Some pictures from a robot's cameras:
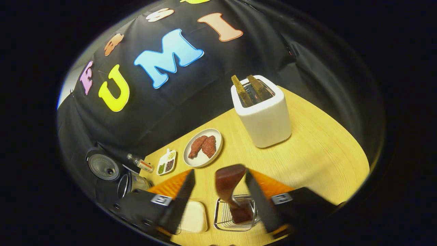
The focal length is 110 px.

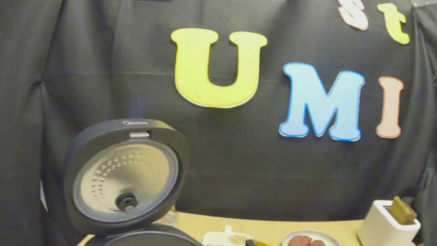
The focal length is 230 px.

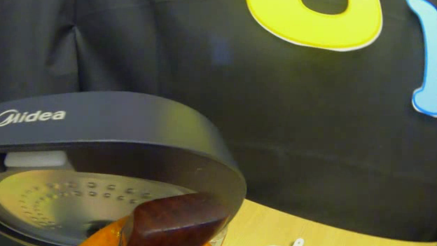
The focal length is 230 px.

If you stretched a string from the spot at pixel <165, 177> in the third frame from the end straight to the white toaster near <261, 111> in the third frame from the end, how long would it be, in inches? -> 21.2 inches
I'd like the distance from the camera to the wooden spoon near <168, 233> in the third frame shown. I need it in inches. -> 2.5 inches
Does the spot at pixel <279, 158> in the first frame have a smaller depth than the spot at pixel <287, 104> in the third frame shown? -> Yes
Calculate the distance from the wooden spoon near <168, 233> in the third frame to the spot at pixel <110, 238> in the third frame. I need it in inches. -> 2.3 inches
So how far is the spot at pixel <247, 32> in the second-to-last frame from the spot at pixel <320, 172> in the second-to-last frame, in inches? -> 28.2 inches
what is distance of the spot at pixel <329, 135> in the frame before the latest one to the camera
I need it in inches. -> 35.3 inches
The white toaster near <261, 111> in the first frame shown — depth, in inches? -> 8.8 inches
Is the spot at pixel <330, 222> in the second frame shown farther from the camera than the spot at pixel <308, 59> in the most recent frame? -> Yes
